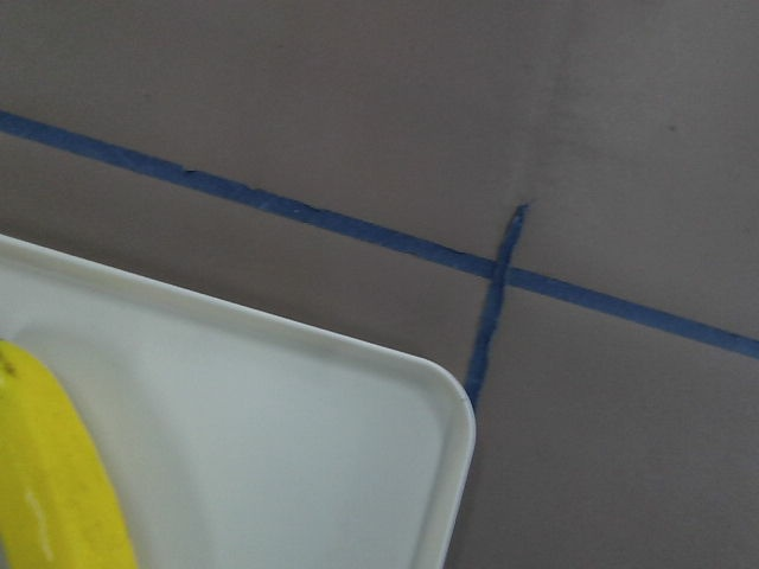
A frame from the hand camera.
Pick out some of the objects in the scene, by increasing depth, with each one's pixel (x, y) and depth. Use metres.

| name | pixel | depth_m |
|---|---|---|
| yellow banana | [59, 509] | 0.206 |
| white tray | [228, 435] | 0.250 |
| blue tape | [132, 160] | 0.266 |
| blue tape | [490, 317] | 0.280 |
| blue tape | [523, 279] | 0.286 |

